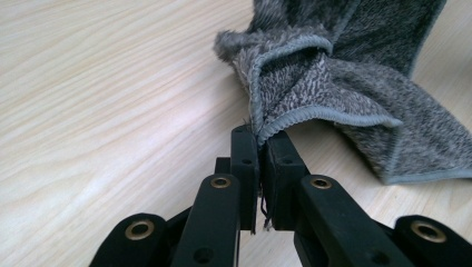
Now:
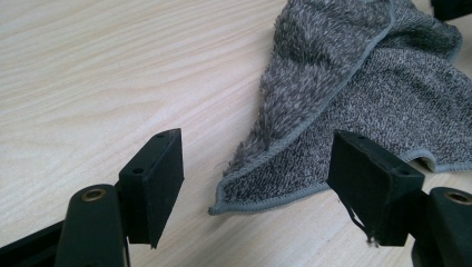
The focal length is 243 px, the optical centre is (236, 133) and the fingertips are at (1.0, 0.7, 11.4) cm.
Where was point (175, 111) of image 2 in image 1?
[108, 181]
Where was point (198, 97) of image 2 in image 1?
[135, 159]
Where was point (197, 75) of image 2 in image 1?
[134, 132]
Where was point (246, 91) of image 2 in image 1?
[190, 143]
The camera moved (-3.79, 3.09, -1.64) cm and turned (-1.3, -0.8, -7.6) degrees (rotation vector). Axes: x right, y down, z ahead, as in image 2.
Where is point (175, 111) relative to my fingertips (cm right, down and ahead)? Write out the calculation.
Match in image 1: (108, 181)
Lens distortion: small
Corrected for the turn = (108, 181) rotated by (1.3, 0.8, 7.6) degrees = (108, 158)
Shift in x = 108 - 175 = -67 px
Pixels from centre = 108 - 236 = -128 px
Depth = (focal length * move right - pixels from centre * move ahead) / shift = (243 * (-3.79) - (-128) * (-1.64)) / (-67) = (-920.97 - 209.92) / (-67) = -1130.89 / (-67) = 16.9 cm
Right of the camera = (x - centre x) * depth / focal length = (175 - 236) * 16.9 / 243 = -4.2 cm
Down from the camera = (y - centre y) * depth / focal length = (111 - 133) * 16.9 / 243 = -1.5 cm
From the fingertips = (right, down, depth) - fingertips = (-4.2, -1.5, 16.9) - (1.0, 0.7, 11.4) = (-5.2, -2.2, 5.5) cm
Between the fingers? no
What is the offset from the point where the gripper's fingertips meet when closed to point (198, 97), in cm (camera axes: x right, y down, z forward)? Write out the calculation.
Match in image 1: (135, 159)
Lens distortion: small
Corrected for the turn = (135, 159) rotated by (1.3, 0.8, 7.6) degrees = (137, 140)
Shift in x = 137 - 198 = -61 px
Pixels from centre = 137 - 236 = -99 px
Depth = (focal length * move right - pixels from centre * move ahead) / shift = (243 * (-3.79) - (-99) * (-1.64)) / (-61) = (-920.97 - 162.36) / (-61) = -1083.33 / (-61) = 17.8 cm
Right of the camera = (x - centre x) * depth / focal length = (198 - 236) * 17.8 / 243 = -2.8 cm
Down from the camera = (y - centre y) * depth / focal length = (97 - 133) * 17.8 / 243 = -2.6 cm
From the fingertips = (right, down, depth) - fingertips = (-2.8, -2.6, 17.8) - (1.0, 0.7, 11.4) = (-3.8, -3.3, 6.4) cm
Between the fingers? no
